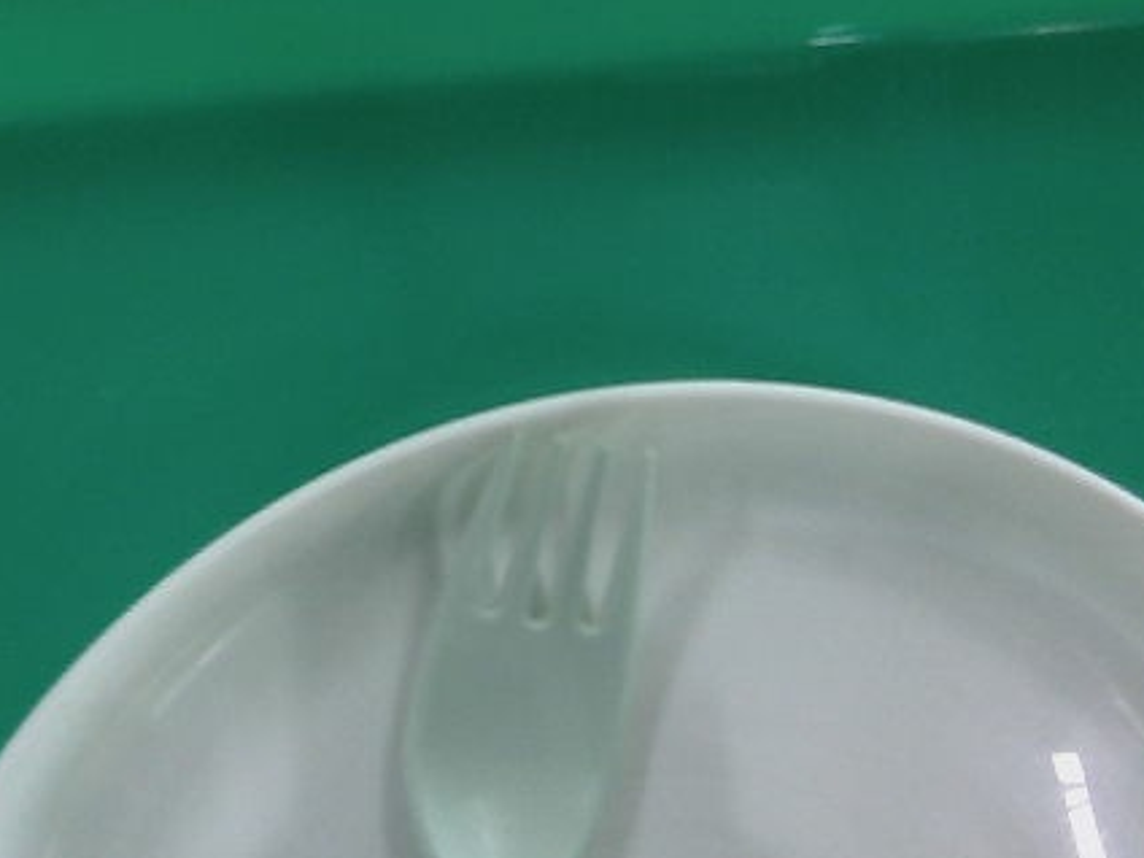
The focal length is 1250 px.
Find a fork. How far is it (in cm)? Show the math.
Position in the image: (513, 727)
Opposite edges: (414, 688), (620, 715)
Span in the image = sqrt((620 - 414)^2 + (715 - 688)^2) = 208 px
Physical span: about 2.5 cm
Depth = focal length * physical span / span in the image = 1250 * 2.5 / 208 = 15.0 cm
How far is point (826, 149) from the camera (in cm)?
16.4
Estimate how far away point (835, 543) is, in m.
0.153
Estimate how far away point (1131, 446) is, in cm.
16.5
